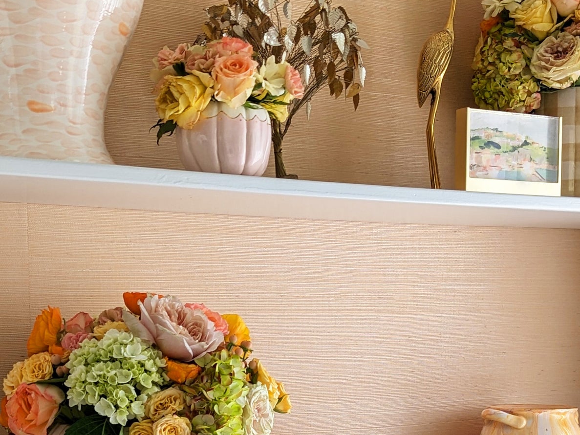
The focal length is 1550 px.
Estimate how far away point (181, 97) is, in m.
1.76
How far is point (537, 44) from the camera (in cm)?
209.9
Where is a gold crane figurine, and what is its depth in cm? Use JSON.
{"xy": [436, 74], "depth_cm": 201.1}
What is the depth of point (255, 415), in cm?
173.1
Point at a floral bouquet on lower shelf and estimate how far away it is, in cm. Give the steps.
Position in the image: (139, 385)
Opposite edges: (4, 389), (281, 383)
Apparent size = sqrt((281 - 4)**2 + (389 - 383)**2) = 277 px
Physical size ~ 30.8 cm
Depth = focal length * physical size / apparent size = 1550 * 30.8 / 277 = 172.3 cm
